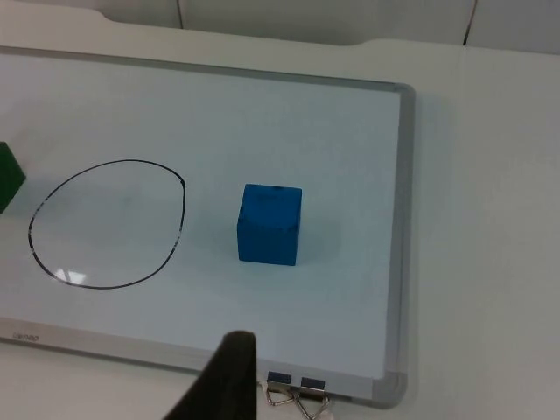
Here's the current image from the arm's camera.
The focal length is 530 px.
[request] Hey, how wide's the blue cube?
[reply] about 50 millimetres
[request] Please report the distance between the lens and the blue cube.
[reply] about 434 millimetres
